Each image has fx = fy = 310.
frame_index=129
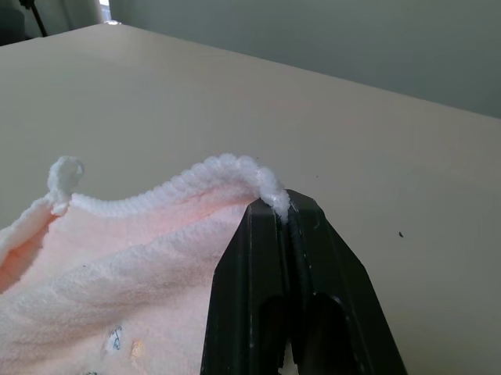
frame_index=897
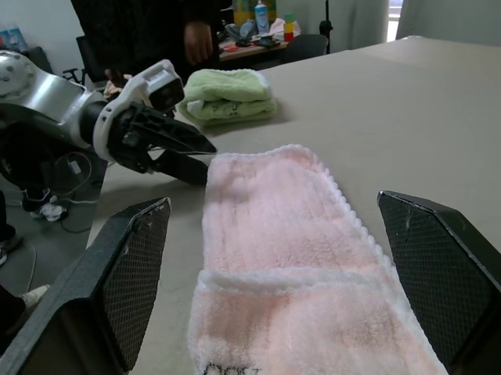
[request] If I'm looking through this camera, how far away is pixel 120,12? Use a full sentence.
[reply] Pixel 120,12 appears at a camera distance of 925 millimetres.
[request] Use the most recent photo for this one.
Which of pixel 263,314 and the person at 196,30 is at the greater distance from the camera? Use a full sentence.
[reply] Depth comparison of pixel 263,314 and the person at 196,30: the farther is the person at 196,30.
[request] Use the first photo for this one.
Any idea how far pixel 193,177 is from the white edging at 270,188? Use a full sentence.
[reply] The actual distance between pixel 193,177 and the white edging at 270,188 is close to 29 millimetres.
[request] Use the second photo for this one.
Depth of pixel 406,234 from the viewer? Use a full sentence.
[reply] Looking through the camera, pixel 406,234 is about 86 millimetres away.
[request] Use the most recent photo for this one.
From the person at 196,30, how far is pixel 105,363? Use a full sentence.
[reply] The segment joining the person at 196,30 and pixel 105,363 has a length of 923 millimetres.
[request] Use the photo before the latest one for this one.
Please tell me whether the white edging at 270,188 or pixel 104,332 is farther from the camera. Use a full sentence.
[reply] Of the white edging at 270,188 and pixel 104,332, the one sitting further away is pixel 104,332.
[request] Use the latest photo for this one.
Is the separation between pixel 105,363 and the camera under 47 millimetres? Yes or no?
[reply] No
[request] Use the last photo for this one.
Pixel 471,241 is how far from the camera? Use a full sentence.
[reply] The estimated depth of pixel 471,241 from the camera is 66 millimetres.
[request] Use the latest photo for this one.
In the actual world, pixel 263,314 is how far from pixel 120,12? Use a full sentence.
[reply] The straight-line distance between pixel 263,314 and pixel 120,12 is 1038 millimetres.
